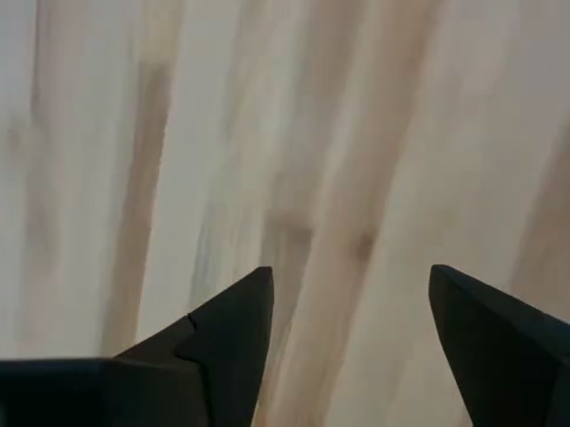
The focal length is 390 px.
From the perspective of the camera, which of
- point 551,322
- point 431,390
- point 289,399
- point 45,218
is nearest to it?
point 551,322

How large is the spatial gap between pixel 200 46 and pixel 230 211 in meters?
0.123

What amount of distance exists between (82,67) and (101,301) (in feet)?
0.660

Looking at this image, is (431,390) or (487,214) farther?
(431,390)

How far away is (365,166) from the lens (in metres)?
0.260

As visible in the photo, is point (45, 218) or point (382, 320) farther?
point (45, 218)

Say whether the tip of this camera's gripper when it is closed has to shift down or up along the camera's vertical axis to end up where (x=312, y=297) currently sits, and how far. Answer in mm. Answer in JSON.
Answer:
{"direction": "down", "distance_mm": 43}

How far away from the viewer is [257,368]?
3.54 inches

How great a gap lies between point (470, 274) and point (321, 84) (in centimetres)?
16.3

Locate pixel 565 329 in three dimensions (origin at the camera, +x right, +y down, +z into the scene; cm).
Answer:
(4.9, 2.0, 6.3)

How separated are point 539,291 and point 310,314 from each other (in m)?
0.157

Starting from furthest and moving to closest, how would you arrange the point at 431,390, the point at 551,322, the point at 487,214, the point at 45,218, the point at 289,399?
the point at 45,218
the point at 289,399
the point at 431,390
the point at 487,214
the point at 551,322

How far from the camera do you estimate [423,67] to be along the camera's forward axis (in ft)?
0.782

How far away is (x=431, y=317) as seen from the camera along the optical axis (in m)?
0.259

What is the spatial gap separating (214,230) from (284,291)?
0.238ft

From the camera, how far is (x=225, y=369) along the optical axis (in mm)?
69

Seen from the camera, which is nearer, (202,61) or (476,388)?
(476,388)

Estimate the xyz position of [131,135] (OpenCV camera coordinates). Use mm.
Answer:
(-123, -62, 319)

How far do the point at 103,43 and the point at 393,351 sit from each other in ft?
1.069

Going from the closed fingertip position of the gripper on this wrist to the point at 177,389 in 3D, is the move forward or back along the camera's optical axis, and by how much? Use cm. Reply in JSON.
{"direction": "back", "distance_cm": 5.6}

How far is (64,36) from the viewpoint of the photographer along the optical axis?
326 mm

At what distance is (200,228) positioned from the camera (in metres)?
0.311

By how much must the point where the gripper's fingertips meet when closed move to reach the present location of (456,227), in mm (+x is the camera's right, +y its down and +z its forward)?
(95, -11, 137)

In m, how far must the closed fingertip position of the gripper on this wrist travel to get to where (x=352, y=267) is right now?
0.169

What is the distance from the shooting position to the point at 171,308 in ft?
1.090

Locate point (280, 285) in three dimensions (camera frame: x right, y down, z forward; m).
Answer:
(-0.003, 0.055, 0.295)

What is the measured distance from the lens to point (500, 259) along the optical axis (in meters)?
0.239
